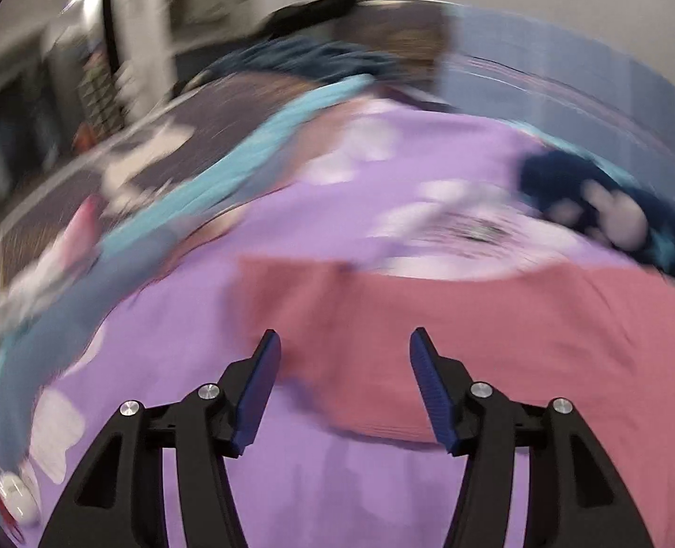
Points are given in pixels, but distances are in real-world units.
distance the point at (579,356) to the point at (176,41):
360.7 centimeters
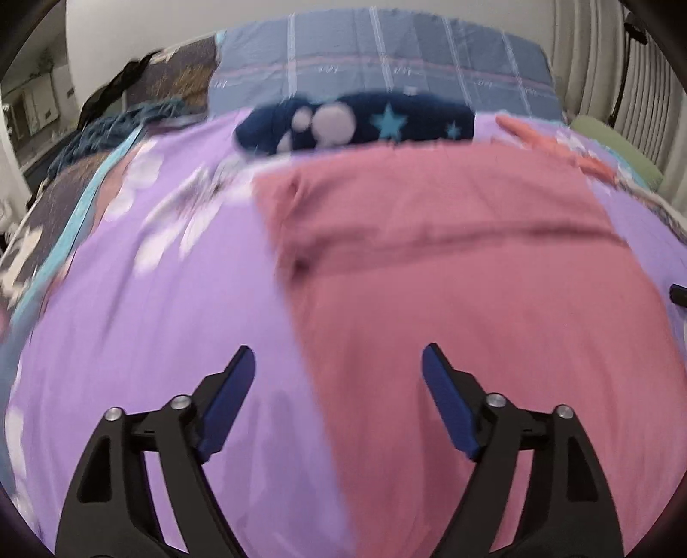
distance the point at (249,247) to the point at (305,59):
81.9 centimeters
